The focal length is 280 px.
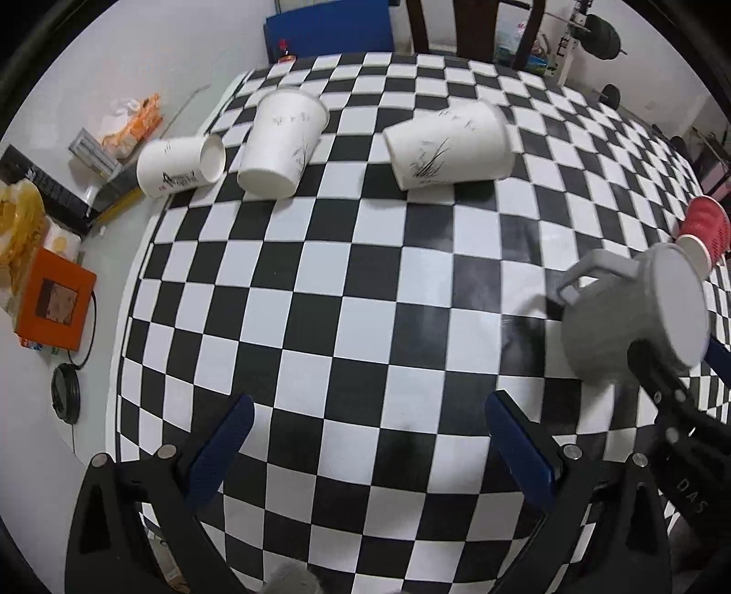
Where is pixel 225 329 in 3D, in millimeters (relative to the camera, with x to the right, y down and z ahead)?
(-111, 16, 198)

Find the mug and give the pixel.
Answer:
(626,315)

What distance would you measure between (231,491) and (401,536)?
0.13 metres

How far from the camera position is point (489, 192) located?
0.20 m

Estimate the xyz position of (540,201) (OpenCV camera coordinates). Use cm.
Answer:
(15.0, -9.4, 19.8)

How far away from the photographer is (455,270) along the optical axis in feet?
0.63

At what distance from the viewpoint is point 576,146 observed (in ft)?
0.70

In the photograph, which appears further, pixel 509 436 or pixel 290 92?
pixel 290 92

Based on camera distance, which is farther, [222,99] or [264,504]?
[222,99]

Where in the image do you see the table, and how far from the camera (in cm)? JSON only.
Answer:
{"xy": [320, 283], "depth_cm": 19.9}

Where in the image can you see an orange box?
(55, 299)

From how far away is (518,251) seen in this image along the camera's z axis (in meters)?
0.19

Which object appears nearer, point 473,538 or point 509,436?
point 509,436

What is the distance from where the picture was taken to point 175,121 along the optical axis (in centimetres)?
30.8

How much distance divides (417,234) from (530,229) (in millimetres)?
95

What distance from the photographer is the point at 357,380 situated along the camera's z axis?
179 mm

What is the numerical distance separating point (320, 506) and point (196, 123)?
487mm

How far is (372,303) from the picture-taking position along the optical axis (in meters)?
0.19

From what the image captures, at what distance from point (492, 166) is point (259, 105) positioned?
20.0 cm

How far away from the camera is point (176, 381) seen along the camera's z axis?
19.2 centimetres
